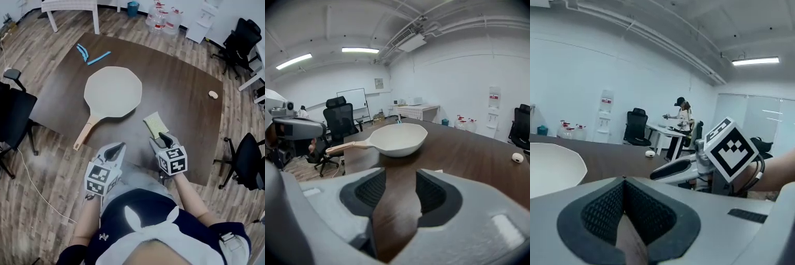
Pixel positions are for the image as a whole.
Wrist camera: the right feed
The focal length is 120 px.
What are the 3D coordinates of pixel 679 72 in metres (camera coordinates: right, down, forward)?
(0.644, -1.967, 3.809)

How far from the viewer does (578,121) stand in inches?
82.25

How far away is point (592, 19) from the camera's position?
5.585ft

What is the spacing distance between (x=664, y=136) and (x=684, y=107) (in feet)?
3.353

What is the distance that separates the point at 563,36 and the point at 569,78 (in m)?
1.025

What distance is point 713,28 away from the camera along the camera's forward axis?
3002 millimetres

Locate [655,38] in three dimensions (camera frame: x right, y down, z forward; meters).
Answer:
(-0.033, -2.265, 2.417)

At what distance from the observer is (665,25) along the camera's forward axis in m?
2.622

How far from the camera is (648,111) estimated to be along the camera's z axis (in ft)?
10.552

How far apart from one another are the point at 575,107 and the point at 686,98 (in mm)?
3548

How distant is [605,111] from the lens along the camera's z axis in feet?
7.816

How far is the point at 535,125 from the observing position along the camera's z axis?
4.911ft

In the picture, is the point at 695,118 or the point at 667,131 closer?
the point at 667,131

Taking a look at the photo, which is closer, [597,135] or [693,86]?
[597,135]

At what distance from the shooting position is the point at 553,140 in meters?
0.517

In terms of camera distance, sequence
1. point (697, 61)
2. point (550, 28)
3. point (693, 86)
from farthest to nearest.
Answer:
point (693, 86) > point (697, 61) > point (550, 28)

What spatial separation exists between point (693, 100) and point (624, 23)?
3442 millimetres
